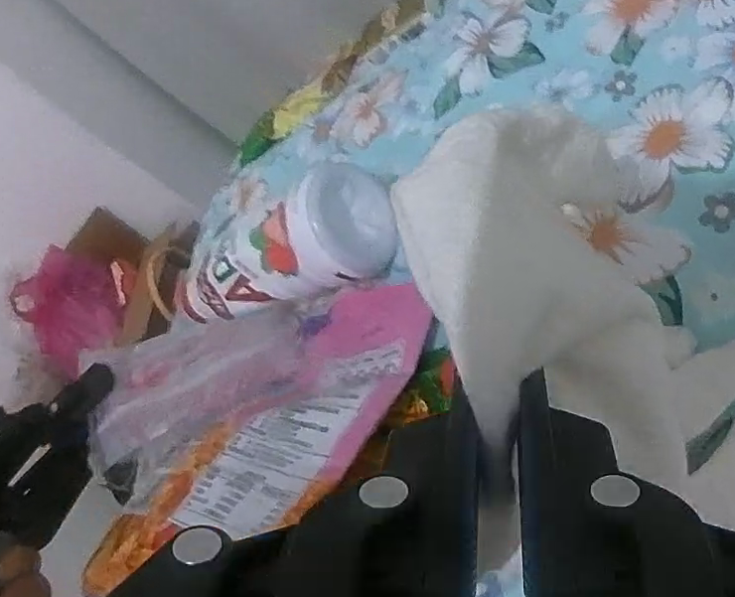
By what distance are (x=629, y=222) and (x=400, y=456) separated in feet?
0.44

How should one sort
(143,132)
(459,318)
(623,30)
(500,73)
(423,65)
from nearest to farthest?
(459,318) < (623,30) < (500,73) < (423,65) < (143,132)

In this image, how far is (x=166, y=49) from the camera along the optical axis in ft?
3.62

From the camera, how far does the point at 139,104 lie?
3.879 feet

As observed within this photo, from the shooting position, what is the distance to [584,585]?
0.07 meters

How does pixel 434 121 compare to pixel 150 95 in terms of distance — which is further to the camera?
pixel 150 95

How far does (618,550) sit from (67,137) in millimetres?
1179

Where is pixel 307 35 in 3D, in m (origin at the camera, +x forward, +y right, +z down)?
(1.087, -0.130, -0.490)

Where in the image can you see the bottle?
(304, 247)

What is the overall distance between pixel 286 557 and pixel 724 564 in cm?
5.5

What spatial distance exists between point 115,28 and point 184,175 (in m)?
0.34

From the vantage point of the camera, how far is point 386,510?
0.261ft

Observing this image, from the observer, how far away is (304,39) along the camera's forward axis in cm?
109.2

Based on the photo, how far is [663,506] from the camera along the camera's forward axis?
0.235 ft

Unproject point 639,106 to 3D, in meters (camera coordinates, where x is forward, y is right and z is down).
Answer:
(0.201, 0.099, -0.070)

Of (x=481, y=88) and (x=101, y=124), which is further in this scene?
(x=101, y=124)

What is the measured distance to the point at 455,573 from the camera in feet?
0.24

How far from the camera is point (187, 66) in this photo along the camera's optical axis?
3.716 feet

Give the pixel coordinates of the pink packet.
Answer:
[377,331]
